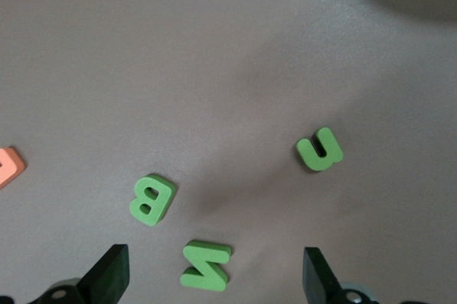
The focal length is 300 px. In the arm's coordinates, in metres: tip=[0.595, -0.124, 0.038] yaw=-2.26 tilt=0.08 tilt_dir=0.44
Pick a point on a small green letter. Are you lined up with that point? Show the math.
Small green letter: pixel (155, 192)
Where the gripper would land: (224, 235)
Offset right in the image ≈ -0.048 m
Offset up in the image ≈ 0.032 m
Image right, in the arm's axes = (cos(yaw), sin(yaw)) = (cos(-2.26), sin(-2.26)) = (-0.636, -0.772)
Image up, in the arm's axes = (-sin(yaw), cos(yaw)) = (0.772, -0.636)
Move = offset right * image right + offset up * image up = -0.048 * (-0.636, -0.772) + 0.032 * (0.772, -0.636) = (0.055, 0.017) m
New position = tip + move = (0.595, -0.124) + (0.055, 0.017) = (0.650, -0.107) m
Distance to move = sqrt(0.055^2 + 0.017^2) = 0.058 m
Lined up (within 0.02 m)? 0.058 >= 0.02, so no
